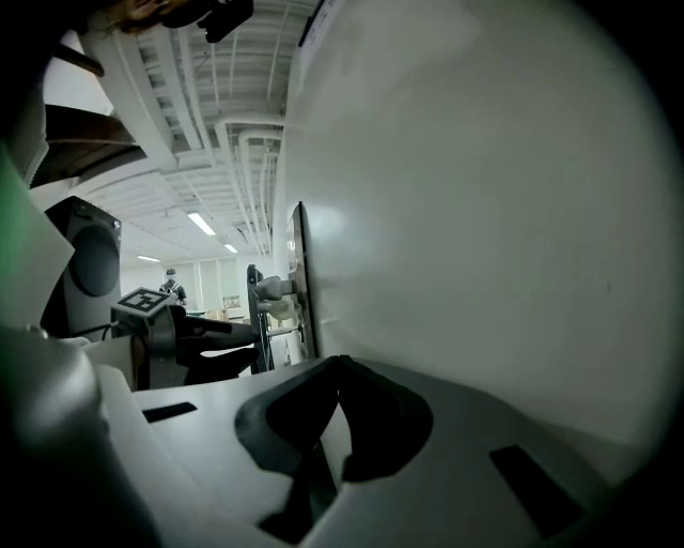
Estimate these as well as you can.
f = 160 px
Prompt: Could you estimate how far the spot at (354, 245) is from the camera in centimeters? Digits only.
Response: 11.7

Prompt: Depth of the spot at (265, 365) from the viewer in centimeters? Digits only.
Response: 54.4

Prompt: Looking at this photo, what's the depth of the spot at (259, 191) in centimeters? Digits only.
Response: 201.9

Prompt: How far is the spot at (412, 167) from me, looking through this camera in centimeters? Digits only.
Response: 6.4

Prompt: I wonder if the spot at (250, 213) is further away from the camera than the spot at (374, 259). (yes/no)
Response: Yes

